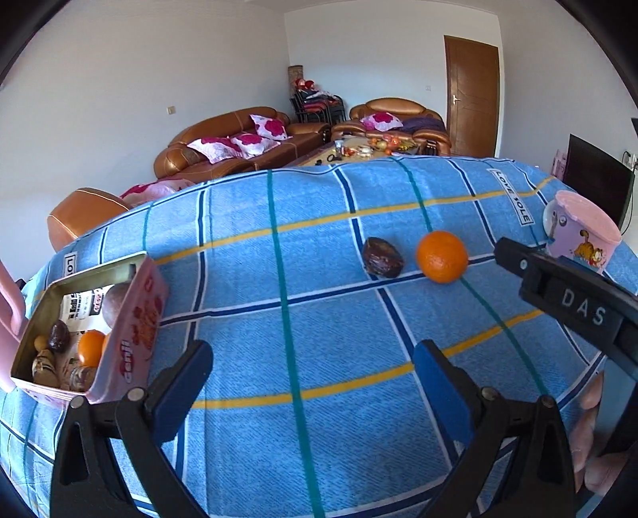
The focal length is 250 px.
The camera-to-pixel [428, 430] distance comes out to 4.1 inches.
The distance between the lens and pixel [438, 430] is 4.0 inches.
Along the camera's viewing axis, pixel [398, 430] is 4.3 inches out.
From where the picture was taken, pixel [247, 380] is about 5.6 inches away.
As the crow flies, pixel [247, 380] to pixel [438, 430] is 4.8 inches.
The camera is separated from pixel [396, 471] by 3.6 inches.
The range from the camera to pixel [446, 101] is 103.9 inches.
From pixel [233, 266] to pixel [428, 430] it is 8.2 inches.
